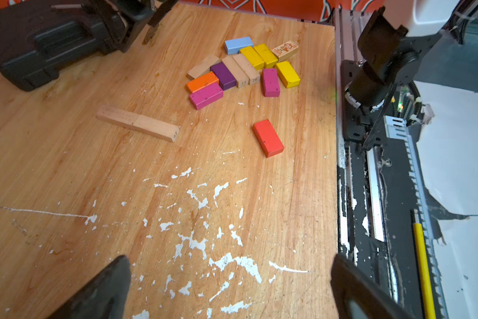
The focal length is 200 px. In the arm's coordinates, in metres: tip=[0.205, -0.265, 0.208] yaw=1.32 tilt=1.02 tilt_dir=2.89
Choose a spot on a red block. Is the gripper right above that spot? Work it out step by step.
Red block: at (272, 145)
Spot straight below the gripper: (231, 275)
Gap right in the picture ≈ 0.069 m
Gap up in the picture ≈ 0.175 m
Picture right, in the arm's axes = (cos(yaw), sin(yaw)) = (cos(1.32), sin(1.32)) = (0.248, 0.969)
Picture up, in the arm's axes = (-sin(yaw), cos(yaw)) = (-0.969, 0.248)
Move = gap right * picture right + gap up * picture up = 0.069 * (0.248, 0.969) + 0.175 * (-0.969, 0.248) = (-0.152, 0.110) m
Target = tip + move = (0.205, -0.265) + (-0.152, 0.110) = (0.053, -0.155) m
Length of the move = sqrt((-0.152)^2 + 0.110^2) = 0.188 m
Lined up (within 0.02 m)? 0.188 >= 0.02, so no
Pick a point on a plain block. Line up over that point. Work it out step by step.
Plain block: at (203, 97)
Spot straight below the gripper: (231, 275)
Gap right in the picture ≈ -0.051 m
Gap up in the picture ≈ 0.273 m
Picture right, in the arm's axes = (cos(yaw), sin(yaw)) = (cos(1.32), sin(1.32)) = (0.248, 0.969)
Picture up, in the arm's axes = (-sin(yaw), cos(yaw)) = (-0.969, 0.248)
Move = gap right * picture right + gap up * picture up = -0.051 * (0.248, 0.969) + 0.273 * (-0.969, 0.248) = (-0.277, 0.018) m
Target = tip + move = (0.205, -0.265) + (-0.277, 0.018) = (-0.072, -0.247) m
Length of the move = sqrt((-0.277)^2 + 0.018^2) = 0.278 m
Lined up to begin with (within 0.02 m)? 0.278 >= 0.02, so no
